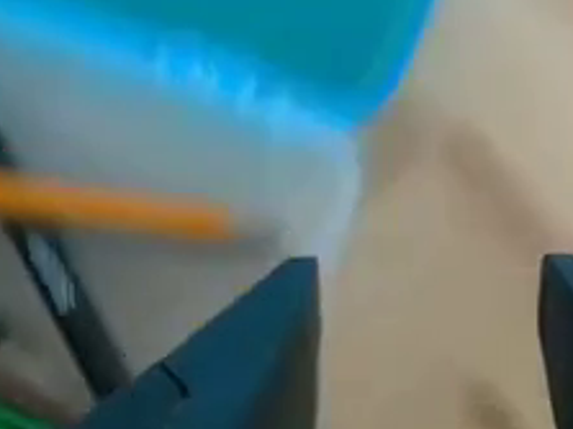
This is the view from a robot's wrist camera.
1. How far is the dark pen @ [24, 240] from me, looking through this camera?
221 millimetres
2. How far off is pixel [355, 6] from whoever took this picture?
257 millimetres
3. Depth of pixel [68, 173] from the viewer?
226 millimetres
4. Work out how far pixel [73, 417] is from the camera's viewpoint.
212 millimetres
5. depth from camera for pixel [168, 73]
227 millimetres
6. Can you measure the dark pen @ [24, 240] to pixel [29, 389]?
37 millimetres
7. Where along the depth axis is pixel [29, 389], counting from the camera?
214 millimetres
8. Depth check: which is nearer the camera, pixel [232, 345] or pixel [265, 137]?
Pixel [232, 345]
